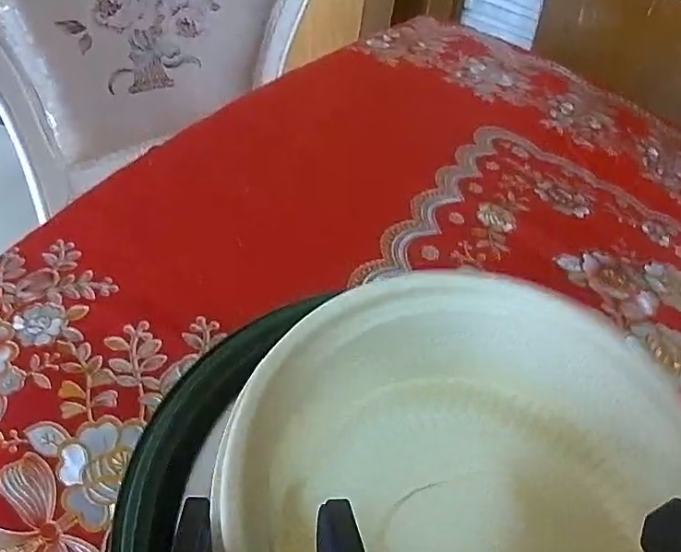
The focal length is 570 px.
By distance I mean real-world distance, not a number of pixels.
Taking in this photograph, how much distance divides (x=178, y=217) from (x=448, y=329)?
20.6cm

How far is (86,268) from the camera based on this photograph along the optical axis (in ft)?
0.91

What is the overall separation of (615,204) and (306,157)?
246 millimetres

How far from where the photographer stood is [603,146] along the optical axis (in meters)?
0.50

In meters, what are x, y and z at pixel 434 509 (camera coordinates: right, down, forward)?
(0.027, 0.062, 0.145)

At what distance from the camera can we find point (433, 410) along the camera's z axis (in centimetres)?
15.8

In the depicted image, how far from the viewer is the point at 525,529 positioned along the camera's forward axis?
0.14m

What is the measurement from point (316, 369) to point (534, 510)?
0.08m

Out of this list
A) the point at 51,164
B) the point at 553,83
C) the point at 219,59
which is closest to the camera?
the point at 553,83

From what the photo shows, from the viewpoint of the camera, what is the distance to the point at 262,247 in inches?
12.11

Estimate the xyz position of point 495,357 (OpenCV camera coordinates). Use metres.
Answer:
(0.046, 0.023, 0.163)

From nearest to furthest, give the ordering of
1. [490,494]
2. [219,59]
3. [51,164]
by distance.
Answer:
1. [490,494]
2. [51,164]
3. [219,59]

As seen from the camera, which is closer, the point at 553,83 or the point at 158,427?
the point at 158,427

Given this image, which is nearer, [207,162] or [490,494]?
[490,494]

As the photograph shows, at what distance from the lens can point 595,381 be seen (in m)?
0.16

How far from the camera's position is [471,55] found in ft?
1.98

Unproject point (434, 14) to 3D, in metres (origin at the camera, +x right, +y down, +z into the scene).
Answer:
(0.200, -0.536, 1.063)

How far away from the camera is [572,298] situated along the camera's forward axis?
0.32 m

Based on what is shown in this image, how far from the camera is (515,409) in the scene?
163 mm

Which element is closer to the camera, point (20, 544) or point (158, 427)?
point (158, 427)

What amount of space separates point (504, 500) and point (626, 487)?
0.04 metres

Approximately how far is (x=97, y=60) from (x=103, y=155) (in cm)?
13.7

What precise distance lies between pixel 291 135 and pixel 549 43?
797mm
